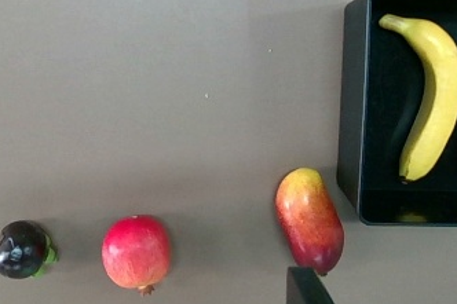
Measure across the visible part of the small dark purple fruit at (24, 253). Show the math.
Real size: about 6.1 cm
Opposite edges: (24, 220), (24, 277)
Apparent size = 277 - 220 = 57 px
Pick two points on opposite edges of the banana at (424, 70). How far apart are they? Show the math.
Real size: about 16.0 cm
Opposite edges: (417, 18), (437, 161)
Apparent size = sqrt((437 - 417)^2 + (161 - 18)^2) = 144 px
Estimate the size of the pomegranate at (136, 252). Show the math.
Real size: about 7.5 cm
Opposite edges: (136, 216), (136, 288)
Apparent size = 288 - 216 = 72 px
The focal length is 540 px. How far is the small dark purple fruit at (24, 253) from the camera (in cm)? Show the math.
Depth = focal length * real size / apparent size = 540 * 6.1 / 57 = 57.8 cm
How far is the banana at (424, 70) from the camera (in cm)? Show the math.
Depth = focal length * real size / apparent size = 540 * 16.0 / 144 = 60.0 cm
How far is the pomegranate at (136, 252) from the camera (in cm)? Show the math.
Depth = focal length * real size / apparent size = 540 * 7.5 / 72 = 56.2 cm
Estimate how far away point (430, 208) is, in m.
0.569
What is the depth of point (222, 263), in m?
0.636
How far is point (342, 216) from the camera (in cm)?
63.2
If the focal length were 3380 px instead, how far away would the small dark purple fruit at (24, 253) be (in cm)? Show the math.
Depth = focal length * real size / apparent size = 3380 * 6.1 / 57 = 361.7 cm
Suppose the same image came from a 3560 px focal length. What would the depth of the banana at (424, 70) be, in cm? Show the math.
Depth = focal length * real size / apparent size = 3560 * 16.0 / 144 = 395.6 cm
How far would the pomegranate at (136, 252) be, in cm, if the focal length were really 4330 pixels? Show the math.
Depth = focal length * real size / apparent size = 4330 * 7.5 / 72 = 451.0 cm
